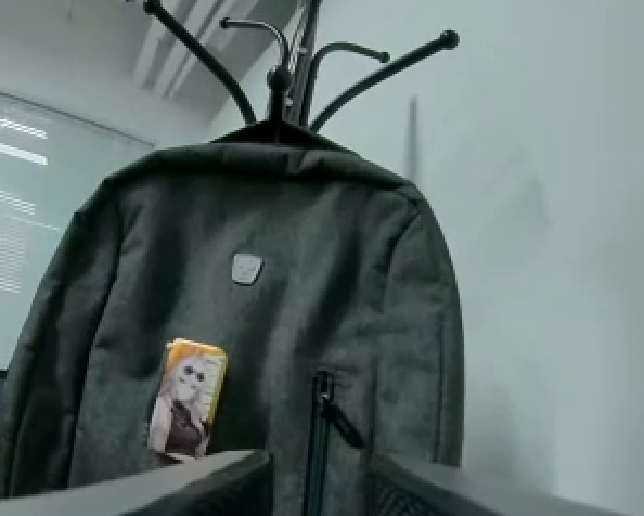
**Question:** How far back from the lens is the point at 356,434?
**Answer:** 0.184 meters

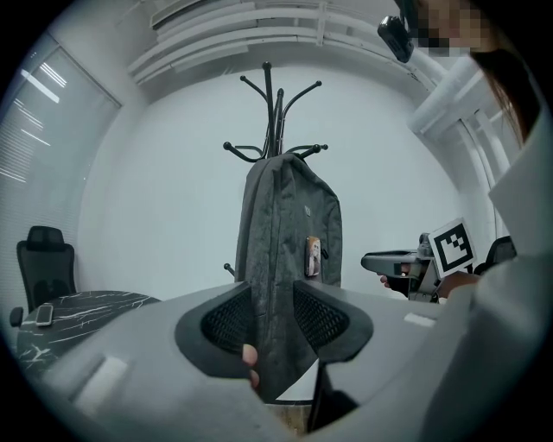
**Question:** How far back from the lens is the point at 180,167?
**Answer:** 0.664 meters

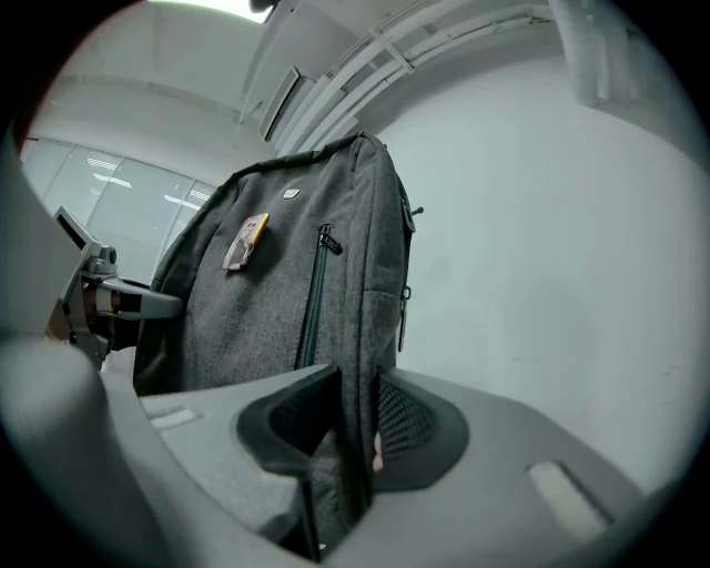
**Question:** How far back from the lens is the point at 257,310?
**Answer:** 0.133 meters

